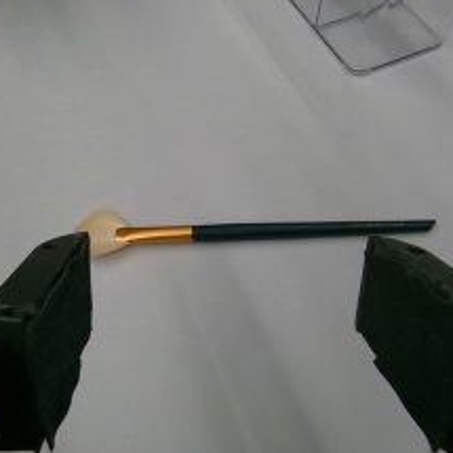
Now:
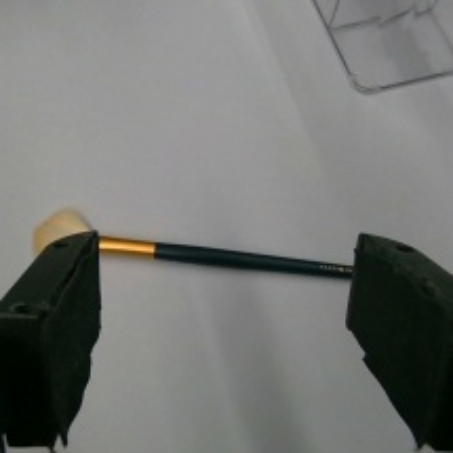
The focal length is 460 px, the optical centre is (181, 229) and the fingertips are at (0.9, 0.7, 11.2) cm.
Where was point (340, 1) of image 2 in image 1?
[321, 4]
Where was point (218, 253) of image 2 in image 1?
[252, 227]
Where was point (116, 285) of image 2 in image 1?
[156, 272]
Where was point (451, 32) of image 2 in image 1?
[424, 16]
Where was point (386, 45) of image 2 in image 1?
[369, 34]
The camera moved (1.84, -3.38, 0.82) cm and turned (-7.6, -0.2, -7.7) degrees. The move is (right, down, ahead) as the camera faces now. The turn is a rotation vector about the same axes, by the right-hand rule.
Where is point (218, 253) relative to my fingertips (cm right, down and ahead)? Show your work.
Same point in image 1: (252, 227)
Lens distortion: small
Without the rotation = (252, 227) rotated by (7.6, 0.2, 7.7) degrees = (258, 176)
Shift in y = 176 − 253 = -77 px
Pixels from centre = 176 − 229 = -53 px
Depth = (focal length × move down − pixels from centre × move ahead) / shift = (460 × (-3.38) − (-53) × 0.82) / (-77) = (-1554.8 − (-43.46)) / (-77) = -1511.34 / (-77) = 19.6 cm
Right of the camera = (x − centre x) × depth / focal length = (218 − 181) × 19.6 / 460 = 1.6 cm
Down from the camera = (y − centre y) × depth / focal length = (253 − 229) × 19.6 / 460 = 1.0 cm
From the fingertips = (right, down, depth) − fingertips = (1.6, 1.0, 19.6) − (0.9, 0.7, 11.2) = (0.7, 0.3, 8.4) cm
Would closing now pinch that exact spot? no
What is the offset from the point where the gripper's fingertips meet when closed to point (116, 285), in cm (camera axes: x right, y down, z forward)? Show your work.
Same point in image 1: (156, 272)
Lens distortion: small
Without the rotation = (156, 272) rotated by (7.6, 0.2, 7.7) degrees = (156, 207)
Shift in y = 207 − 285 = -78 px
Pixels from centre = 207 − 229 = -22 px
Depth = (focal length × move down − pixels from centre × move ahead) / shift = (460 × (-3.38) − (-22) × 0.82) / (-78) = (-1554.8 − (-18.04)) / (-78) = -1536.76 / (-78) = 19.7 cm
Right of the camera = (x − centre x) × depth / focal length = (116 − 181) × 19.7 / 460 = -2.8 cm
Down from the camera = (y − centre y) × depth / focal length = (285 − 229) × 19.7 / 460 = 2.4 cm
From the fingertips = (right, down, depth) − fingertips = (-2.8, 2.4, 19.7) − (0.9, 0.7, 11.2) = (-3.7, 1.7, 8.5) cm
Would closing now pinch that exact spot? no
